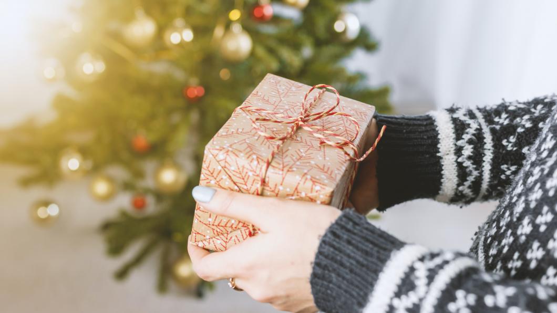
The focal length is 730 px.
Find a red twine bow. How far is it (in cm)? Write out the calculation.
Pixel: (309, 128)
Edges: (237, 109), (383, 131)
Apparent size = √((383 - 237)² + (131 - 109)²) = 148 px
True size ≈ 14.4 cm
Depth = focal length × true size / apparent size = 730 × 14.4 / 148 = 71.0 cm
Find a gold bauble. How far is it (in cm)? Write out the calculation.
Pixel: (236, 44)
Edges: (234, 61), (238, 24)
Apparent size = √((238 - 234)² + (61 - 24)²) = 37 px
True size ≈ 5.7 cm
Depth = focal length × true size / apparent size = 730 × 5.7 / 37 = 112.5 cm
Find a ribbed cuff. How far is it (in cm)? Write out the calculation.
Pixel: (408, 159)
Edges: (403, 201), (412, 117)
Apparent size = √((412 - 403)² + (201 - 117)²) = 84 px
True size ≈ 9.3 cm
Depth = focal length × true size / apparent size = 730 × 9.3 / 84 = 80.8 cm
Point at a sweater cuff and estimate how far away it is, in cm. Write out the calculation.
Pixel: (350, 263)
Edges: (326, 311), (369, 221)
Apparent size = √((369 - 326)² + (311 - 221)²) = 100 px
True size ≈ 8.6 cm
Depth = focal length × true size / apparent size = 730 × 8.6 / 100 = 62.8 cm
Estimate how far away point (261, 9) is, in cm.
115.7
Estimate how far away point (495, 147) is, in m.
0.762
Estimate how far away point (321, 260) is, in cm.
63.9
